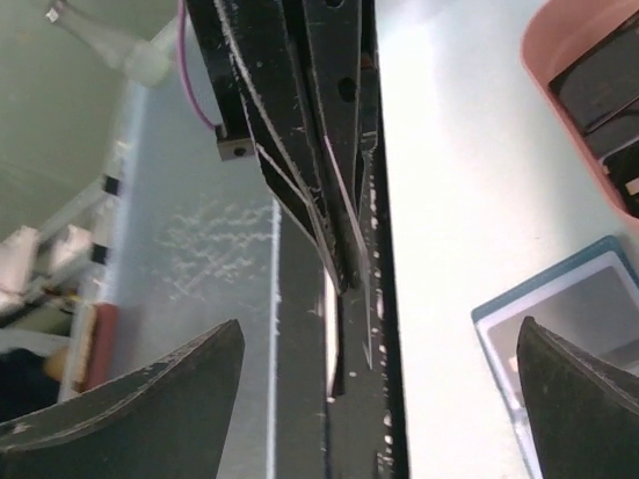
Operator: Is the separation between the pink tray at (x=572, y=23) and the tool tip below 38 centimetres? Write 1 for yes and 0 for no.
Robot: 1
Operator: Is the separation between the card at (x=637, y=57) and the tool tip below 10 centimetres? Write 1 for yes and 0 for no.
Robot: 0
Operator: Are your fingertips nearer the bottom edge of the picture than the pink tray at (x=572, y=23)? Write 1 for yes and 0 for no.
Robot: 1
